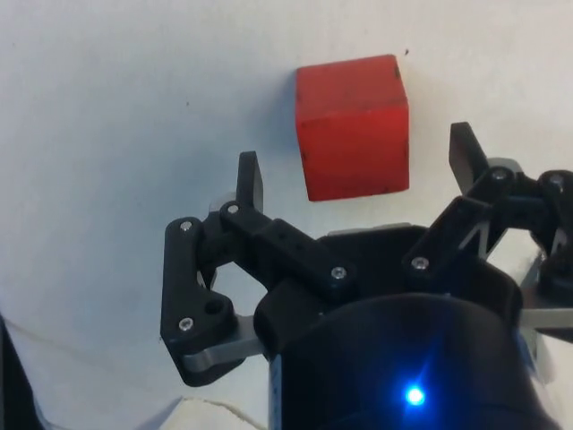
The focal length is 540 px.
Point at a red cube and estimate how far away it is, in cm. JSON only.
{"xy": [351, 116], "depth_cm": 23.3}
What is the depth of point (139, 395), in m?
0.50
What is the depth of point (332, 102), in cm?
24.4
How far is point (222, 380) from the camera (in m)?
0.47
